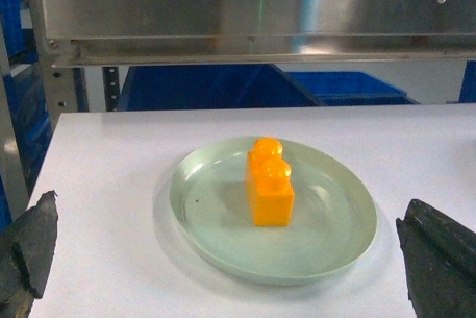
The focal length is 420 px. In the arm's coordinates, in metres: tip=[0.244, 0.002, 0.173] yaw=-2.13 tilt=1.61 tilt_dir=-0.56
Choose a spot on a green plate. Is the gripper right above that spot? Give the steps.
Green plate: at (330, 231)
Spot straight below the gripper: below the picture
Error right in the picture ≈ 0.110 m
Error up in the picture ≈ 0.193 m
Picture right, in the arm's axes = (cos(yaw), sin(yaw)) = (cos(-2.13), sin(-2.13)) = (-0.531, -0.848)
Picture up, in the arm's axes = (-sin(yaw), cos(yaw)) = (0.848, -0.531)
Move = error right · picture right + error up · picture up = 0.110 · (-0.531, -0.848) + 0.193 · (0.848, -0.531) = (0.105, -0.196) m
Target = tip + move = (0.244, 0.002) + (0.105, -0.196) = (0.349, -0.194) m
Length of the move = √(0.105² + (-0.196)²) = 0.222 m
Lined up (within 0.02 m)? 0.222 ≥ 0.02, so no
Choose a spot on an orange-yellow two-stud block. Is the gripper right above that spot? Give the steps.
Orange-yellow two-stud block: at (270, 193)
Spot straight below the gripper: below the picture
Error right in the picture ≈ 0.057 m
Error up in the picture ≈ 0.197 m
Picture right, in the arm's axes = (cos(yaw), sin(yaw)) = (cos(-2.13), sin(-2.13)) = (-0.531, -0.848)
Picture up, in the arm's axes = (-sin(yaw), cos(yaw)) = (0.848, -0.531)
Move = error right · picture right + error up · picture up = 0.057 · (-0.531, -0.848) + 0.197 · (0.848, -0.531) = (0.137, -0.153) m
Target = tip + move = (0.244, 0.002) + (0.137, -0.153) = (0.381, -0.151) m
Length of the move = √(0.137² + (-0.153)²) = 0.205 m
Lined up (within 0.02 m)? 0.205 ≥ 0.02, so no
